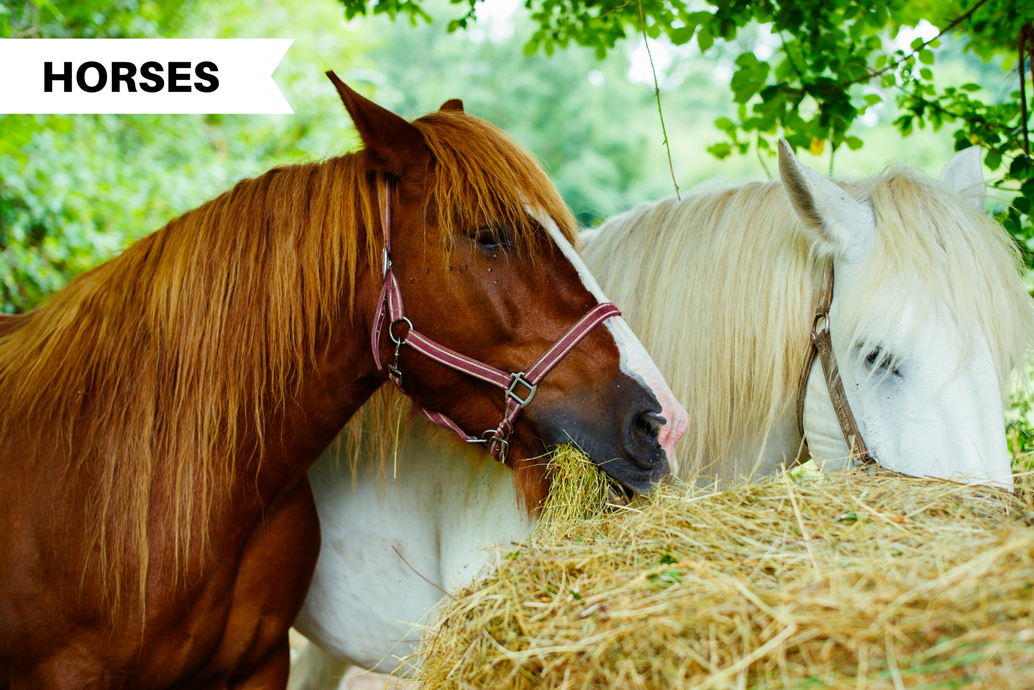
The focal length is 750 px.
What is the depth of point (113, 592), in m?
1.147
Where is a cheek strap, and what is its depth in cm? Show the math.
Location: (830, 375)
Edge pixels: (826, 263), (855, 465)
Size in pixels = sqrt((855 - 826)**2 + (465 - 263)**2) = 204 px
True size ~ 31.0 cm
Distance = focal length * true size / size in pixels = 750 * 31.0 / 204 = 114.0 cm
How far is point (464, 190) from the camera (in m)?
1.136
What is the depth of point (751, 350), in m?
1.230
